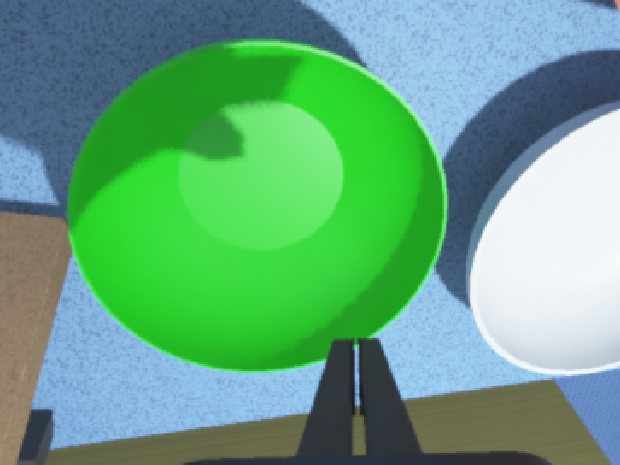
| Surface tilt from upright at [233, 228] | 90° |
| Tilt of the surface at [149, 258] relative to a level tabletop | 52° |
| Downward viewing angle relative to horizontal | 59° |
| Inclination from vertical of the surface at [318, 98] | 49° |
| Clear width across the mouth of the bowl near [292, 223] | 13.7 centimetres |
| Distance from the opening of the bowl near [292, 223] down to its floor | 5.0 centimetres |
